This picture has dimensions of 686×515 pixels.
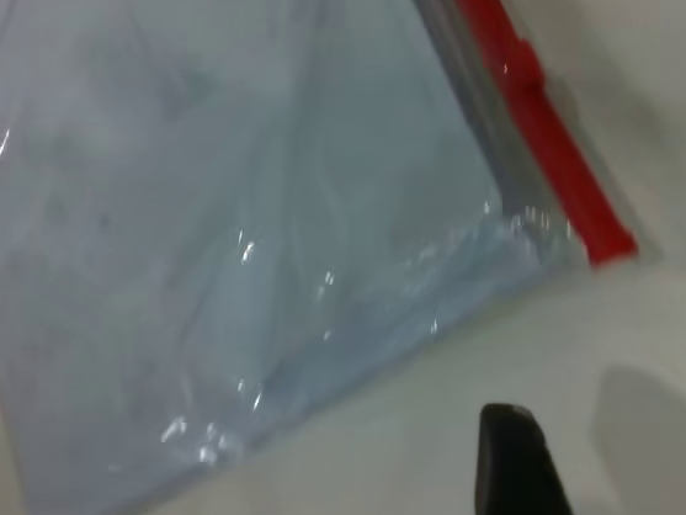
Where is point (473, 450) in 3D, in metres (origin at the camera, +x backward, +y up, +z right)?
(-0.206, -0.053, 0.036)

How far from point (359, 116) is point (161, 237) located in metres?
0.086

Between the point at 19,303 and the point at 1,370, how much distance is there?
2.8 cm

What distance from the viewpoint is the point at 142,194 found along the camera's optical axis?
275mm

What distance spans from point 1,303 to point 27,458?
63mm

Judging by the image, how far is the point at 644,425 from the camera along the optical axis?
0.185m

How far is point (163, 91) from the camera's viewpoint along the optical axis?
275 millimetres

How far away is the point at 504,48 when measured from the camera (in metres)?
0.205

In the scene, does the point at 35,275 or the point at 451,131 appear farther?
the point at 35,275

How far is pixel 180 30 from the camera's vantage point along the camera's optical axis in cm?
27.3

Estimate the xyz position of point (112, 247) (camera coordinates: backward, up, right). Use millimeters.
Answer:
(-279, 4, -86)

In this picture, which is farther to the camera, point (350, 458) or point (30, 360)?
point (30, 360)

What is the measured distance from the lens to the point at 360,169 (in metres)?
0.232

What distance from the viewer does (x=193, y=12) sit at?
0.270m

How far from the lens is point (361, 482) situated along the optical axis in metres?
0.221

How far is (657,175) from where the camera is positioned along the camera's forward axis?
18.9cm

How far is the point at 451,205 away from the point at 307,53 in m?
0.074

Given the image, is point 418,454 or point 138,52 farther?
point 138,52

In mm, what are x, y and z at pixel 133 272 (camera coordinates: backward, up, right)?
(-273, -6, -76)

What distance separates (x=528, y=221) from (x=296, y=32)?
10.3 cm

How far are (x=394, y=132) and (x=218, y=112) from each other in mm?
69
